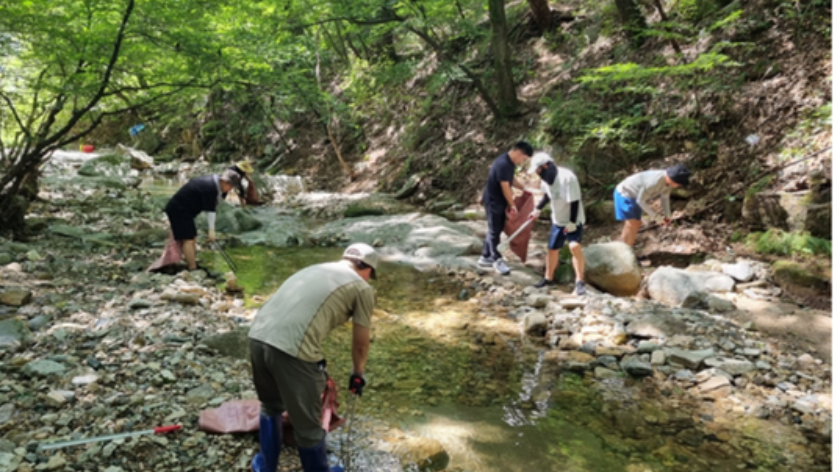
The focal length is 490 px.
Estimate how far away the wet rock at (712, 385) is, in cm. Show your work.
Opposite edges: (698, 394), (731, 380)
True size ≈ 32.2 cm
Apparent size = √((731 − 698)² + (394 − 380)²) = 36 px
Distance from the camera = focal length × true size ÷ apparent size = 490 × 32.2 ÷ 36 = 438.3 cm
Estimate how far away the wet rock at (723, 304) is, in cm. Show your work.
Opposite edges: (707, 301), (735, 308)
True size ≈ 33.1 cm
Apparent size = √((735 − 707)² + (308 − 301)²) = 29 px
Distance from the camera = focal length × true size ÷ apparent size = 490 × 33.1 ÷ 29 = 559.3 cm
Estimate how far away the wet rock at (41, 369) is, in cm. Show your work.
Opposite edges: (22, 368), (66, 368)
True size ≈ 36.0 cm
Apparent size = 66 − 22 = 44 px
Distance from the camera = focal length × true size ÷ apparent size = 490 × 36.0 ÷ 44 = 400.9 cm
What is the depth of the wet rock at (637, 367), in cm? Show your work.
Opposite edges: (620, 367), (652, 367)
True size ≈ 31.5 cm
Apparent size = 652 − 620 = 32 px
Distance from the camera = focal length × true size ÷ apparent size = 490 × 31.5 ÷ 32 = 482.3 cm
